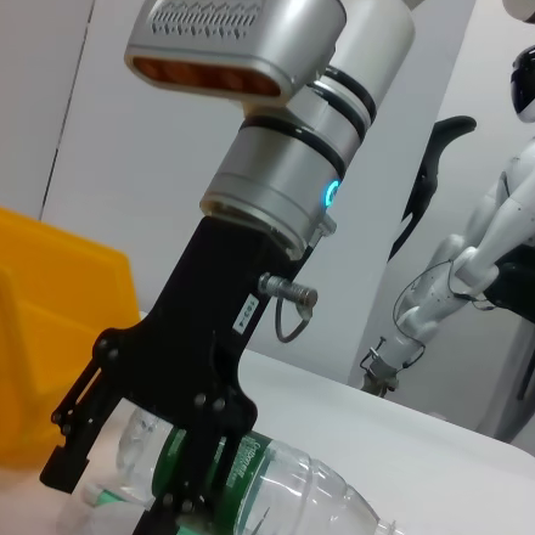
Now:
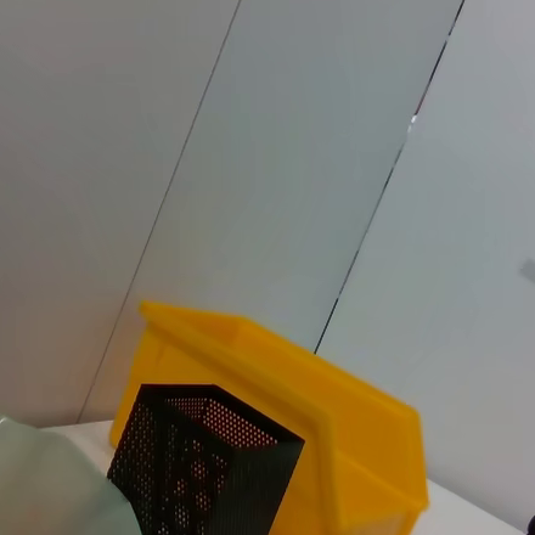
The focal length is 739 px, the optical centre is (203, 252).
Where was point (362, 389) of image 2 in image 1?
[67, 242]
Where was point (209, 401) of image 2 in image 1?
out of view
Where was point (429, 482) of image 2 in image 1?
hidden
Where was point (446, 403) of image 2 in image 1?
[176, 242]
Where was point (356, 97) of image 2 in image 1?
out of view
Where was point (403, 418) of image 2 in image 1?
[111, 265]
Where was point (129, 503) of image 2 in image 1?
out of view
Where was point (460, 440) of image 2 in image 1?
hidden
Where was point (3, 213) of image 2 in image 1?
out of view
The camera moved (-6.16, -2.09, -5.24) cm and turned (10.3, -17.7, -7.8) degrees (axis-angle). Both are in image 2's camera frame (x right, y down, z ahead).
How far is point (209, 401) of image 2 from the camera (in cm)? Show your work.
In image 1: out of view, so can't triangulate
Depth by eye ≈ 45.5 cm
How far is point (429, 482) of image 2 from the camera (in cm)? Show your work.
In image 1: hidden, so can't triangulate
Depth by eye ≈ 83.0 cm
